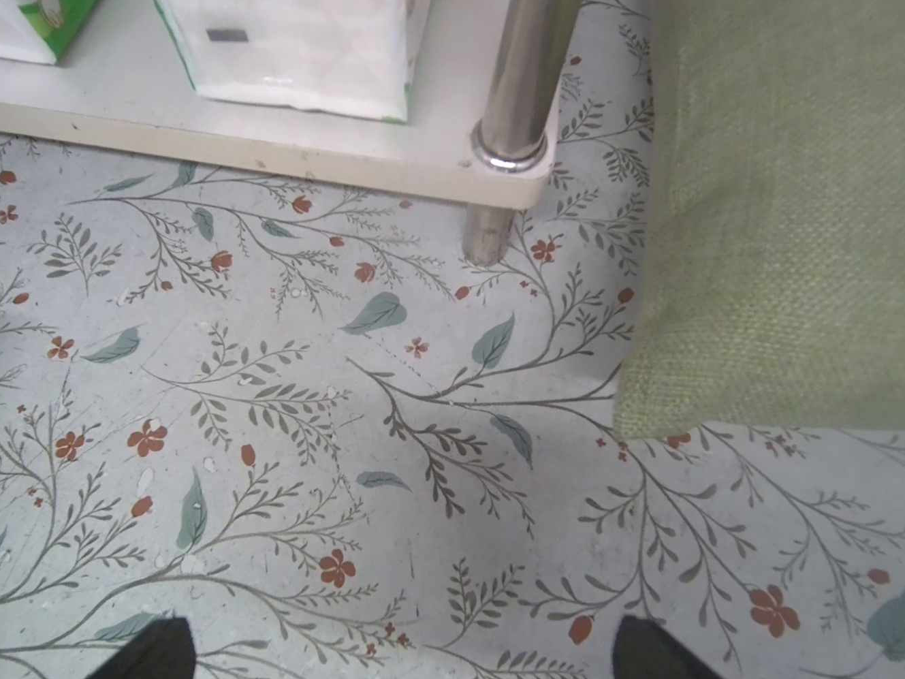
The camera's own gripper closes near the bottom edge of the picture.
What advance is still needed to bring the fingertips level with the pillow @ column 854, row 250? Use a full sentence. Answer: The forward distance from the fingertips along the tool axis to the pillow is 71 millimeters.
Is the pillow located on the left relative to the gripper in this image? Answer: nope
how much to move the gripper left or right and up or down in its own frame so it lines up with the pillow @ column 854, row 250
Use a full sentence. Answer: It's 127 millimeters right and 63 millimeters up in the gripper's frame.
